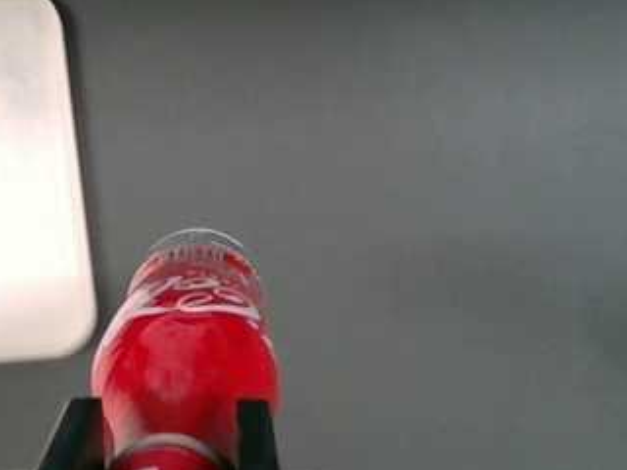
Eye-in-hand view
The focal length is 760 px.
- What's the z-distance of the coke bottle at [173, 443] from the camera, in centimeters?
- Close to 14.3 cm.
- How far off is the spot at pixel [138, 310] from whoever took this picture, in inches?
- 7.9 in from the camera.
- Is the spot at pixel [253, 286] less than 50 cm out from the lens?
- Yes.
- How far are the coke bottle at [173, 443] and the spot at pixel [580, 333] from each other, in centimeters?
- 48.1 cm
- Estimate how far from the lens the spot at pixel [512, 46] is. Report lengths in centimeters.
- 54.0 cm, roughly.
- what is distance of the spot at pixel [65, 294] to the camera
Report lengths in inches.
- Approximately 20.9 in.
